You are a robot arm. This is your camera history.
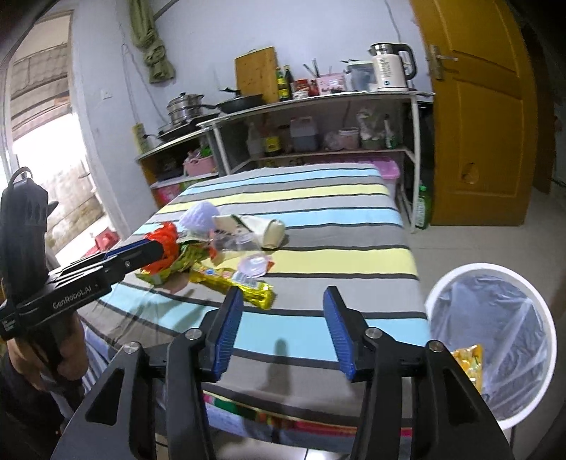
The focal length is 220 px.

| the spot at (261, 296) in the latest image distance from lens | 0.215 m |
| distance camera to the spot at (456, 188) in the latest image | 0.862 m |
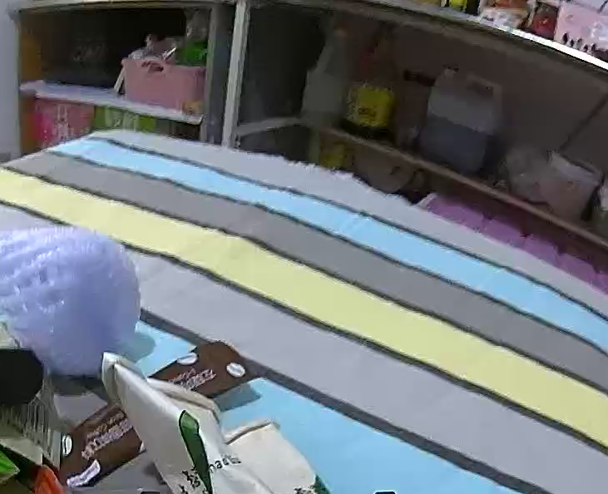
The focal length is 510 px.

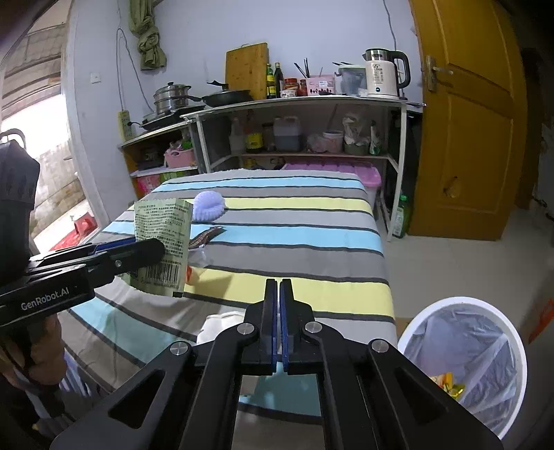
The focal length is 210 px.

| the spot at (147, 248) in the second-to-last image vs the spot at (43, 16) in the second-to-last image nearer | the spot at (147, 248) in the second-to-last image |
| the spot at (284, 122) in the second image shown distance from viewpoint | 1.215 m |
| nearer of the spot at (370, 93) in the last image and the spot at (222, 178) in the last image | the spot at (222, 178) in the last image |
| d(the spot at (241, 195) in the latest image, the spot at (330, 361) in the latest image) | 0.416 m |
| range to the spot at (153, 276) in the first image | 0.263 m |
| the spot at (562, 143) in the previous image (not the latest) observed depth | 1.123 m |
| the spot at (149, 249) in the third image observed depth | 0.127 m |
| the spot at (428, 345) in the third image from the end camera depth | 0.065 m |
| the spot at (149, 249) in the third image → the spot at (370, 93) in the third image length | 0.969 m |
